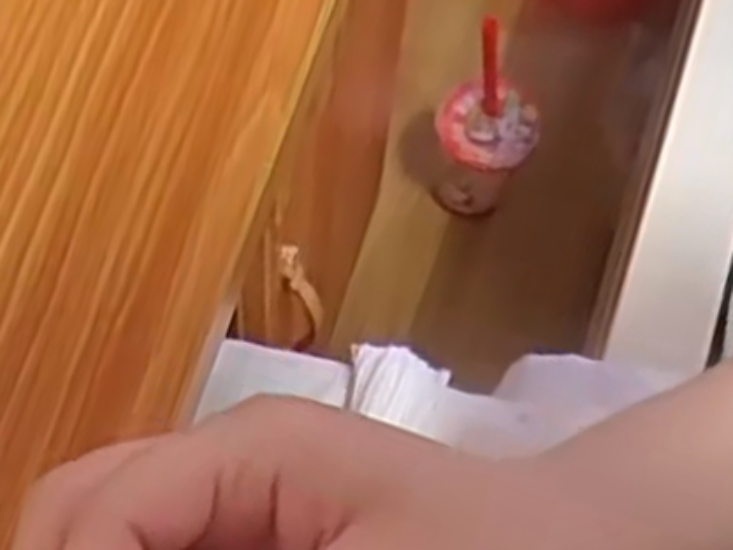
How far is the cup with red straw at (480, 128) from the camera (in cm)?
113.1
